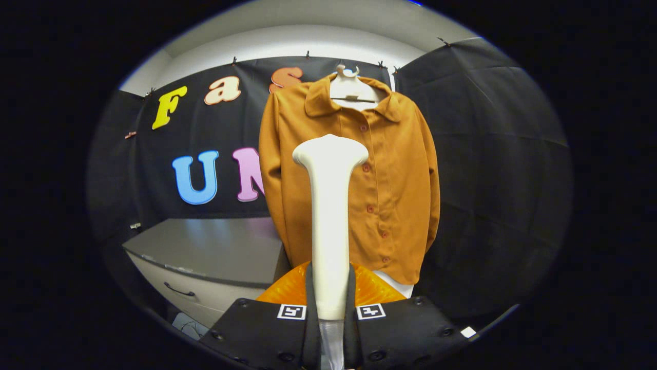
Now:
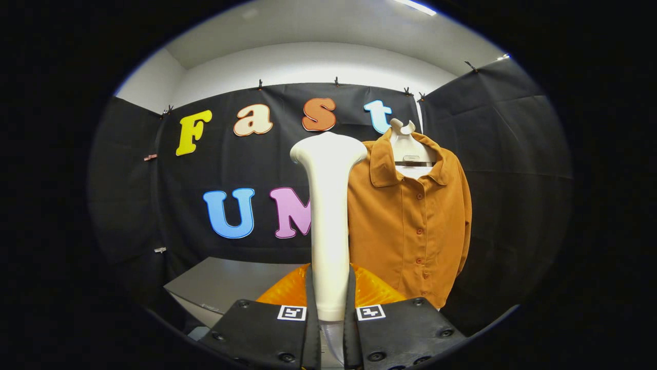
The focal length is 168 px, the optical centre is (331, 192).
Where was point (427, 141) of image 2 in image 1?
[375, 82]
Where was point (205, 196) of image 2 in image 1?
[174, 163]
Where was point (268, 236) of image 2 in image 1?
[230, 199]
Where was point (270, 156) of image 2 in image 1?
[235, 119]
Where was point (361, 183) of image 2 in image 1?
[295, 114]
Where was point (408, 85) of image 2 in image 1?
[382, 59]
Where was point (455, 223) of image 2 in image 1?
[415, 167]
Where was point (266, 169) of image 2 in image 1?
[230, 131]
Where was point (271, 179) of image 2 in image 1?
[235, 140]
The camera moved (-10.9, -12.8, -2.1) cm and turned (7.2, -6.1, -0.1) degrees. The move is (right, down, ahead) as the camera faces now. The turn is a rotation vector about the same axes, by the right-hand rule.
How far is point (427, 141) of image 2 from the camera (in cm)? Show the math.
Same point in image 1: (375, 82)
Lens distortion: too large to triangulate
Estimated depth ~ 39.5 cm
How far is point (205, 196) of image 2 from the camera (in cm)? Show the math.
Same point in image 1: (174, 163)
Lens distortion: too large to triangulate
Estimated depth ~ 74.9 cm
